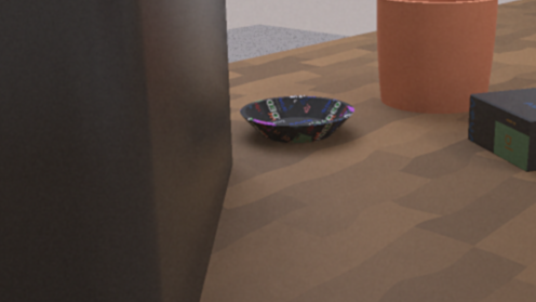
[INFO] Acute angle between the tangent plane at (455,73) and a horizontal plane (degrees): 86
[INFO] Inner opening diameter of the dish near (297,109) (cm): 6.0
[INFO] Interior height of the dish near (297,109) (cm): 1.0
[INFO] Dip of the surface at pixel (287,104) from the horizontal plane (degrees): 49
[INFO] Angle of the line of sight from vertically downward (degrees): 72
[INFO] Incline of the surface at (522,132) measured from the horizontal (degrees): 90
